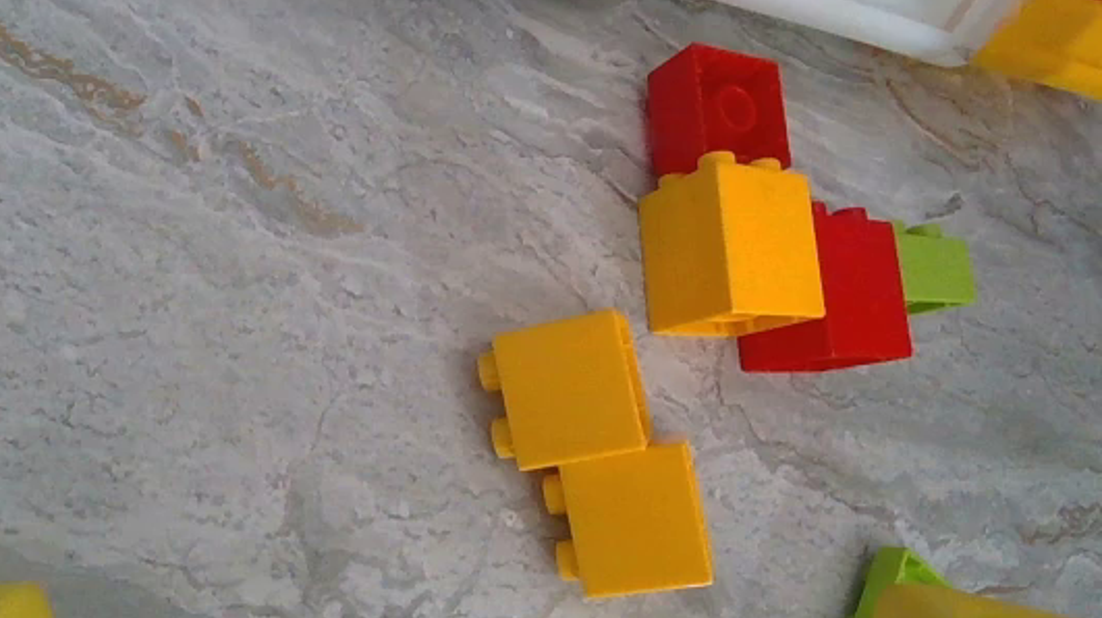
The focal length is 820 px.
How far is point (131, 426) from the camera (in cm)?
16.3
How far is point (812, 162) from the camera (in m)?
0.26
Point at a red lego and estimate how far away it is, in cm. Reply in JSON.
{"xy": [717, 100], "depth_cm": 21.7}
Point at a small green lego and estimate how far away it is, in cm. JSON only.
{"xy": [932, 260], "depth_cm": 23.0}
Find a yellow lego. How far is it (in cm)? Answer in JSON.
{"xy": [725, 229], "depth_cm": 19.7}
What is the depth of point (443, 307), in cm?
19.7
